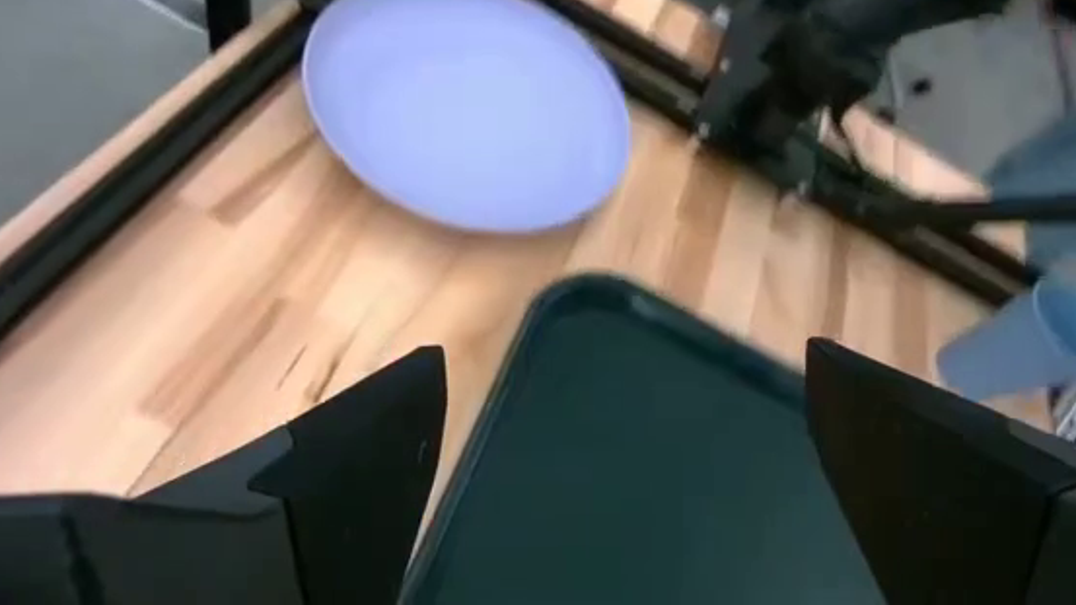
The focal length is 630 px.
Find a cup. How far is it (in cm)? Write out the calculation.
Position in the image: (1045, 345)
Edge pixels: (1015, 299), (1034, 388)
Size in the image = √((1034 - 1015)² + (388 - 299)²) = 91 px
Physical size ≈ 7.6 cm
Depth = focal length × physical size / size in the image = 630 × 7.6 / 91 = 52.6 cm
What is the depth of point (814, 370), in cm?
10.3
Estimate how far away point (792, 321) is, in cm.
52.3
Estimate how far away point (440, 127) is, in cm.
47.8
